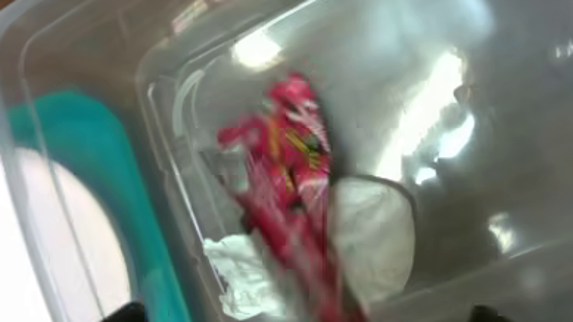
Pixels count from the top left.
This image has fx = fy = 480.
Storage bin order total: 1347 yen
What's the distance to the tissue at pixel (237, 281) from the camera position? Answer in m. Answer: 0.235 metres
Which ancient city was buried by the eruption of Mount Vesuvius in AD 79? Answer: Pompeii was buried by the eruption of Mount Vesuvius in AD 79.
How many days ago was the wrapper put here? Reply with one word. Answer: Unknown
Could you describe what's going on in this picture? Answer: A blurry close-up looks down into a clear plastic container holding a crumpled pinkish-red wrapper with yellow markings and some white, crumpled pieces. To the left is something teal with a rounded white shape. Bright reflections gleam on the shiny surface.
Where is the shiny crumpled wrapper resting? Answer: It is inside a clear plastic container, next to some crumpled white pieces.
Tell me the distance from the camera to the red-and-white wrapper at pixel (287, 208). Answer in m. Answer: 0.233 metres
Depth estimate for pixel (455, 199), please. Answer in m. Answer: 0.233 metres
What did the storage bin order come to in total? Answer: The storage bin order came to 1347 yen.
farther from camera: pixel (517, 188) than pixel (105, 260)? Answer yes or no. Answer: No
